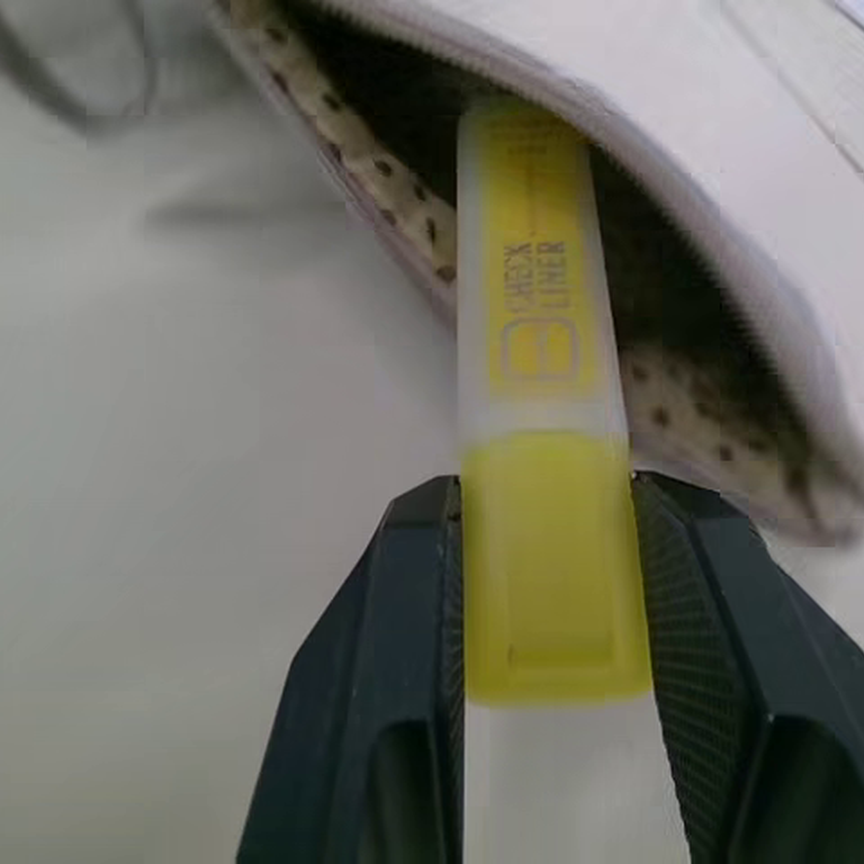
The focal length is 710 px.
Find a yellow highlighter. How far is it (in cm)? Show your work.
Pixel: (544, 413)
Endpoints: (459, 403), (621, 397)
Apparent size = sqrt((621 - 459)**2 + (403 - 397)**2) = 162 px
Physical size ~ 2.3 cm
Depth = focal length * physical size / apparent size = 710 * 2.3 / 162 = 10.1 cm
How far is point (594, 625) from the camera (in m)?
0.086
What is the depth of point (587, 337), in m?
0.108
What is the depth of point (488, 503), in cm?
9.4
